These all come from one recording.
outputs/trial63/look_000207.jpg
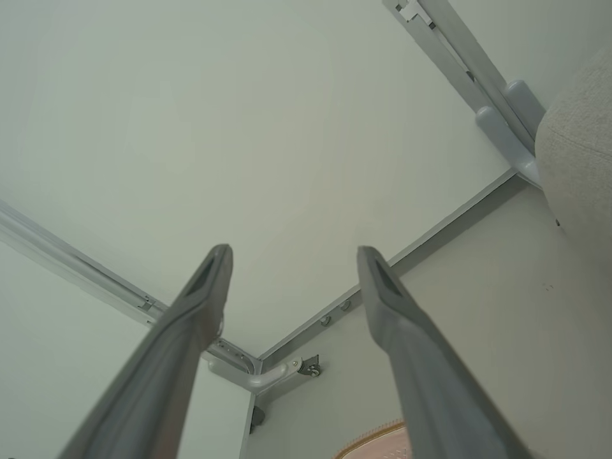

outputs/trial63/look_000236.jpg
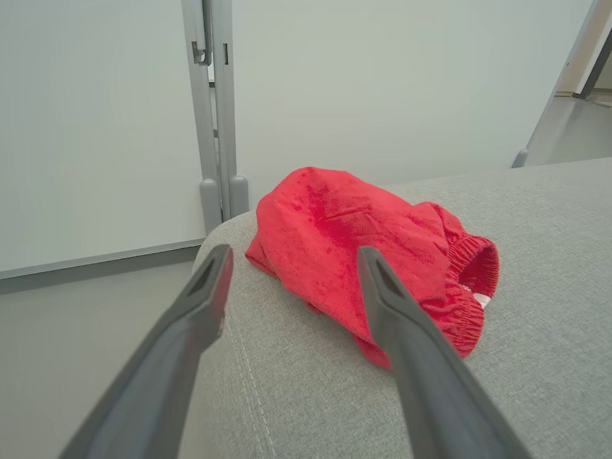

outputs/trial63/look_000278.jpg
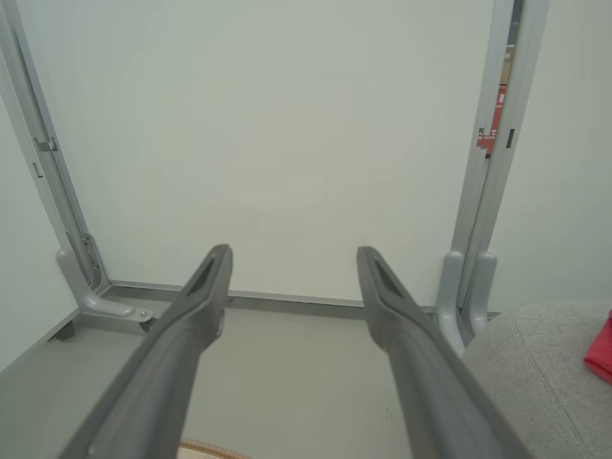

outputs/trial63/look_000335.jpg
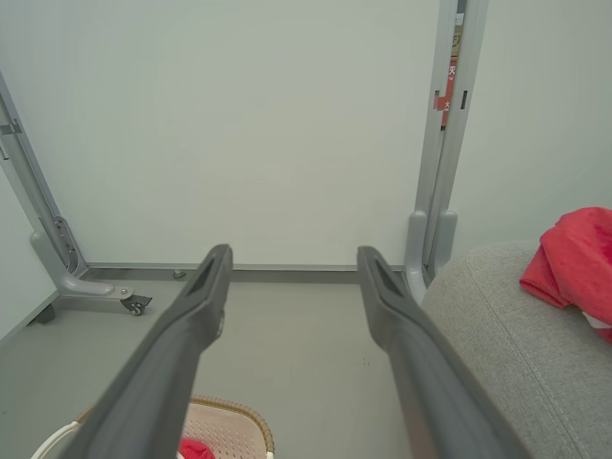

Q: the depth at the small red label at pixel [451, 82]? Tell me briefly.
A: I'd estimate 627 millimetres.
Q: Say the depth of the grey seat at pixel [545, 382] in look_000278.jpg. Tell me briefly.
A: Roughly 308 millimetres.
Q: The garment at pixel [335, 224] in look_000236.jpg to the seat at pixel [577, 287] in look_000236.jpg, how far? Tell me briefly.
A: Approximately 221 millimetres.
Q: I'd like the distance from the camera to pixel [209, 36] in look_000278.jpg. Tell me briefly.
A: Depth: 588 millimetres.
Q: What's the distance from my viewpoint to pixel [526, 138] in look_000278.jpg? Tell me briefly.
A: The depth is 596 millimetres.
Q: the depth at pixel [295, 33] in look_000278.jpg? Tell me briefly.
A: The camera is 571 millimetres from pixel [295, 33] in look_000278.jpg.
